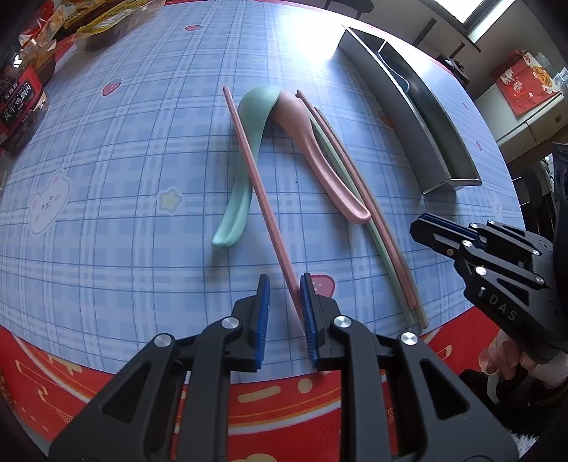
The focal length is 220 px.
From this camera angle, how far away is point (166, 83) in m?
0.16

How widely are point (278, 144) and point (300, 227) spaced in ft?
0.23

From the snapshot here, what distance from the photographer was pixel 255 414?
0.358 ft

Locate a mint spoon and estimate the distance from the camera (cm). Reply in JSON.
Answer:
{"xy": [245, 160], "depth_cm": 13.9}

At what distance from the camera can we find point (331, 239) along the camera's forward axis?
15.6cm

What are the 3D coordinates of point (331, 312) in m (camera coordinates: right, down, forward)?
(0.020, 0.035, 0.085)

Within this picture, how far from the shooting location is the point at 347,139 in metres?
0.19

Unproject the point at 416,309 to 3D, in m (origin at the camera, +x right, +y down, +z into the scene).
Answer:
(0.114, 0.070, 0.154)

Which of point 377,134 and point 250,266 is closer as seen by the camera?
point 250,266

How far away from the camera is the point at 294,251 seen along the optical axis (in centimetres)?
14.7

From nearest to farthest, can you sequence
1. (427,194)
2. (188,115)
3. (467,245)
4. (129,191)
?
(467,245)
(129,191)
(188,115)
(427,194)

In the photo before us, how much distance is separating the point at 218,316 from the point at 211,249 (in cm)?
4.3

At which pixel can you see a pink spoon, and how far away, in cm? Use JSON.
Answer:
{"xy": [319, 156], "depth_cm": 16.4}

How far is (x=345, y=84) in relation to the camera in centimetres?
21.7

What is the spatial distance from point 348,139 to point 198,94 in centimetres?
14.8

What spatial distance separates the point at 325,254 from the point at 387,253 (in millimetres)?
55

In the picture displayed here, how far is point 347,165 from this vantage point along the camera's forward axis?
6.76 inches

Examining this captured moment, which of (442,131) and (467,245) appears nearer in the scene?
(467,245)

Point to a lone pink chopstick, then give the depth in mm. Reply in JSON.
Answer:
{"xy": [262, 198], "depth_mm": 135}

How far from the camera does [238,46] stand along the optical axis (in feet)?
0.65
